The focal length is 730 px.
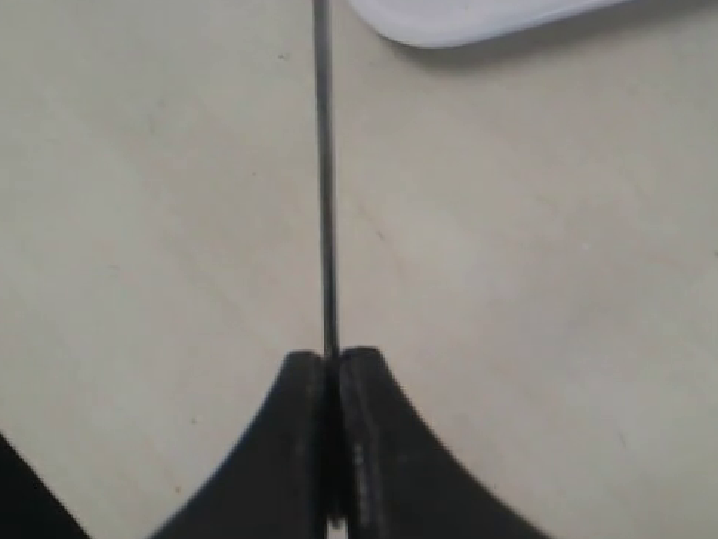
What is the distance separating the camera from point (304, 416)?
0.09 m

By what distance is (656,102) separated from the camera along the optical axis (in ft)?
0.67

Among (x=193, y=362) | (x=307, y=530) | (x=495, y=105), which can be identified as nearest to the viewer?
(x=307, y=530)

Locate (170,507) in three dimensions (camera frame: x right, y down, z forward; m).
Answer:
(-0.064, 0.080, 0.253)

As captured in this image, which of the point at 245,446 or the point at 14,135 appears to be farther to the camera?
the point at 14,135

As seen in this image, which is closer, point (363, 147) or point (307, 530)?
point (307, 530)

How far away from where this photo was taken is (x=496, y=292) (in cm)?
22.1

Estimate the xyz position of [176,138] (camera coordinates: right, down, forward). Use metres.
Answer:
(-0.060, -0.043, 0.234)

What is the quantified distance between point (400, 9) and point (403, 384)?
0.371 ft

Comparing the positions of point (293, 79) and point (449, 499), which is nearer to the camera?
point (449, 499)

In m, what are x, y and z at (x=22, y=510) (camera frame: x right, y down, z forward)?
(-0.124, 0.088, 0.274)

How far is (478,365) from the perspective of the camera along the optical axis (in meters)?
0.23

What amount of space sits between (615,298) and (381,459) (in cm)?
14.9

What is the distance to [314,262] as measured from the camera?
231 mm

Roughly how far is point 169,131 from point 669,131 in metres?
0.15

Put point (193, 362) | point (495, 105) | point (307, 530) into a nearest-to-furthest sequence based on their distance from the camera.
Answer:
point (307, 530) < point (495, 105) < point (193, 362)

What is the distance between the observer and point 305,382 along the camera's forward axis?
0.341 ft

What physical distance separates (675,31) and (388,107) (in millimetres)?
82

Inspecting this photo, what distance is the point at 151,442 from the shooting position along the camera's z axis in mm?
251

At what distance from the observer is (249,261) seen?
0.23 metres

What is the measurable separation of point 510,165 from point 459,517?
0.16m

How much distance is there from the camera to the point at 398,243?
0.23 metres

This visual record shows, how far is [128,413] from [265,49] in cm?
13.1
